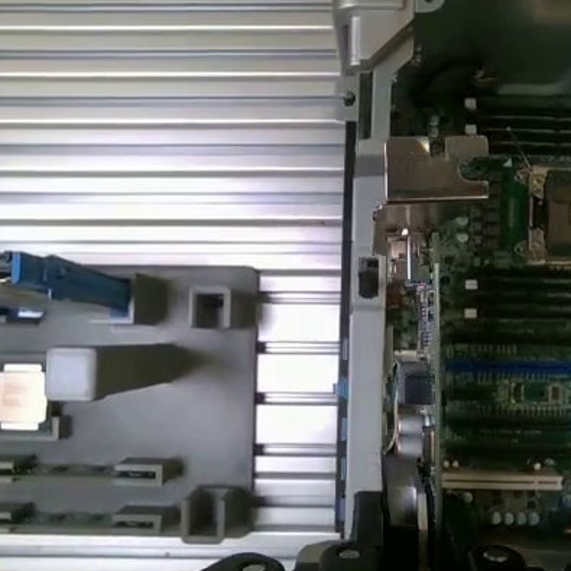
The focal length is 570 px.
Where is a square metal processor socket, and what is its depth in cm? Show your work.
Pixel: (18, 385)
Opposite edges: (20, 363), (20, 430)
Size in the image = 430 - 363 = 67 px
True size ~ 5.0 cm
Depth = focal length * true size / size in the image = 570 * 5.0 / 67 = 42.5 cm
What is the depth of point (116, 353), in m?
0.331
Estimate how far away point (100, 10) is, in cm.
47.3
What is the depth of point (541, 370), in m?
0.417
